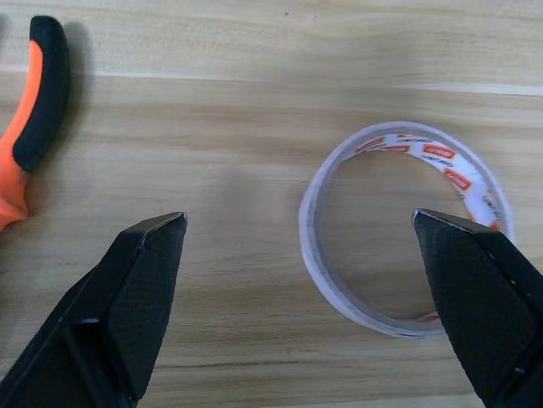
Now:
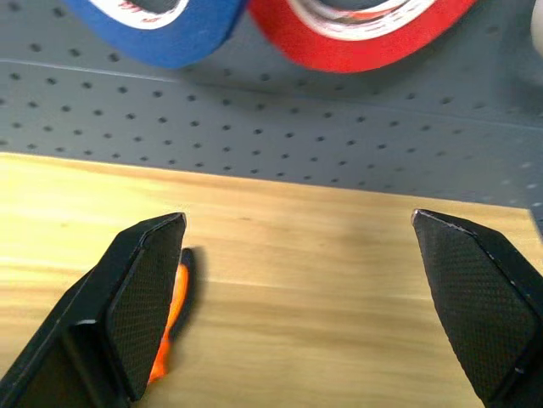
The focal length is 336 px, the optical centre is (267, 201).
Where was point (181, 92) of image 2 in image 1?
out of view
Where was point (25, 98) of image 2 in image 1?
out of view
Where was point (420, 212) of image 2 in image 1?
on the gripper
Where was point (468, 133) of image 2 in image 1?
out of view
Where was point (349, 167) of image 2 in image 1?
out of view
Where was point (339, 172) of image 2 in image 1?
out of view
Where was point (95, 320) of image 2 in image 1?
on the gripper
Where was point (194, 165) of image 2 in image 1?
out of view
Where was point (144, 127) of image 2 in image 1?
out of view
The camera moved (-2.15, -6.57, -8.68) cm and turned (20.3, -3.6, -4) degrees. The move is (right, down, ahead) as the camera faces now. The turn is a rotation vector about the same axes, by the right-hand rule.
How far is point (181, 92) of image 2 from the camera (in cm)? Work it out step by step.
Same point in image 1: out of view, so can't triangulate
Depth by eye ≈ 24.4 cm
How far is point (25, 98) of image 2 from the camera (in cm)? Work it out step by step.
Same point in image 1: out of view, so can't triangulate
Depth by eye ≈ 25.3 cm
